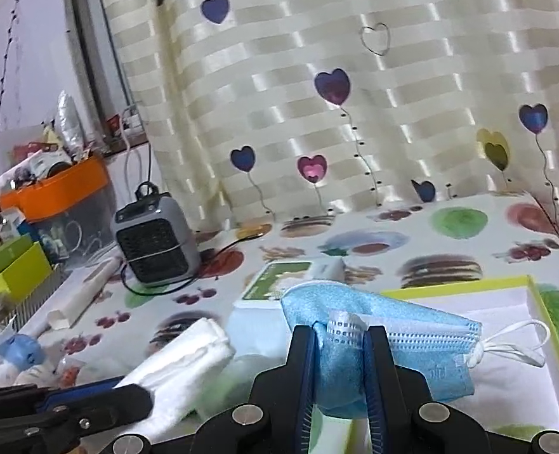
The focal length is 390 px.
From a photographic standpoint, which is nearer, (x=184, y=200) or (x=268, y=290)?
(x=268, y=290)

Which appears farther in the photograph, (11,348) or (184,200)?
(184,200)

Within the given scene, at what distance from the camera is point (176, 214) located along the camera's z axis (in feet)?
1.798

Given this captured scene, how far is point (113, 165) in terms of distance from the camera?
34.32 inches

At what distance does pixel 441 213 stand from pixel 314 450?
41.1 cm

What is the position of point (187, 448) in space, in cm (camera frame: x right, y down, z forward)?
(-2.1, 4.5, 7.0)

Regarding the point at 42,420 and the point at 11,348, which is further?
the point at 11,348

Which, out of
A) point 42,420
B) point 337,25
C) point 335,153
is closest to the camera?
point 42,420

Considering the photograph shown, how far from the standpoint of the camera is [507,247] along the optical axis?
1.347 feet

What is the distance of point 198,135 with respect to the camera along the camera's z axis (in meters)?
0.716

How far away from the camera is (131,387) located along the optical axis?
17.4cm

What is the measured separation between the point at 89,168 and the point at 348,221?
1.955 ft

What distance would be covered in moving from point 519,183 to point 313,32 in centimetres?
42.1

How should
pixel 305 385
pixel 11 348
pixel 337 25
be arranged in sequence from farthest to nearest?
pixel 337 25 → pixel 11 348 → pixel 305 385

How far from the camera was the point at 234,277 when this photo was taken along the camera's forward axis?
553 millimetres

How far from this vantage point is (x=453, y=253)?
44.1 centimetres

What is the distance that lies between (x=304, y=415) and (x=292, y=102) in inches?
24.60

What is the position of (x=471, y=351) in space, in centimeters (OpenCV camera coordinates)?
(7.8, 5.2, 14.2)

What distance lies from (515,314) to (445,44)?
1.382ft

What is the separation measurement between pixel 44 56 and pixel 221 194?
625 millimetres

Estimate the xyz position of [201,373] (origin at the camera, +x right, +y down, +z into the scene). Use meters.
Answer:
(-0.041, 0.073, 0.185)

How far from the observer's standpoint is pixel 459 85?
538mm

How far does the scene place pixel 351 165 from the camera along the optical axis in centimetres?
66.6
